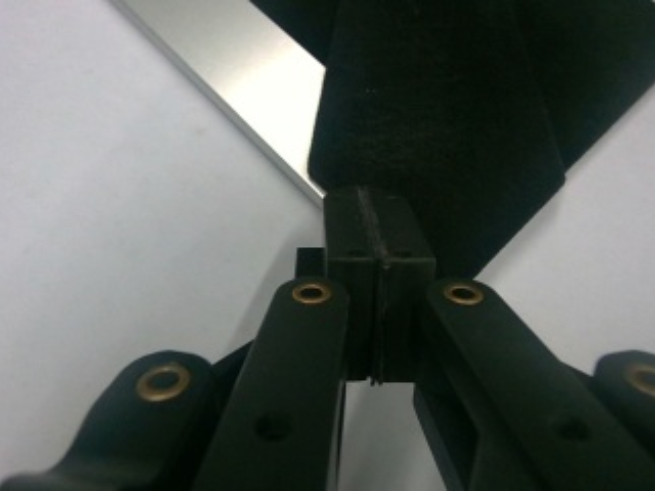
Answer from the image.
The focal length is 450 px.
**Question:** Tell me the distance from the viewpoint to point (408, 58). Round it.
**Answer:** 5 inches.

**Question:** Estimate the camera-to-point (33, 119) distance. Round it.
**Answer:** 5 inches.

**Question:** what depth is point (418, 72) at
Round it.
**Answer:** 5 inches.

